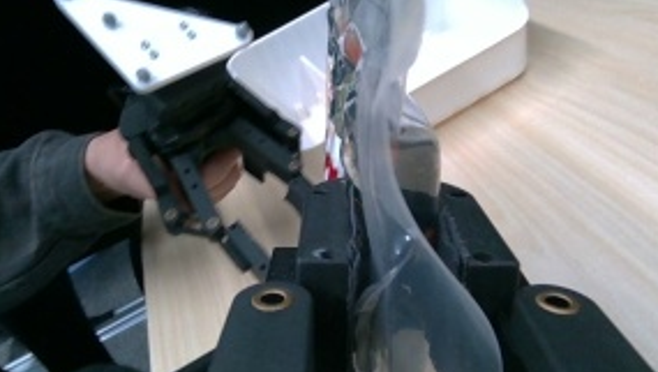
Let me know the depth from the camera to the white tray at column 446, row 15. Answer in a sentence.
As far as I can tell, the white tray at column 446, row 15 is 19.8 in from the camera.

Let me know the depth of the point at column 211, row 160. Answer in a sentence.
As far as I can tell, the point at column 211, row 160 is 12.3 in from the camera.

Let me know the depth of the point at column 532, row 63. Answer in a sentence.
As far as I can tell, the point at column 532, row 63 is 17.2 in from the camera.

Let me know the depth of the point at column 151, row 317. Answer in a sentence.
As far as I can tell, the point at column 151, row 317 is 15.2 in from the camera.

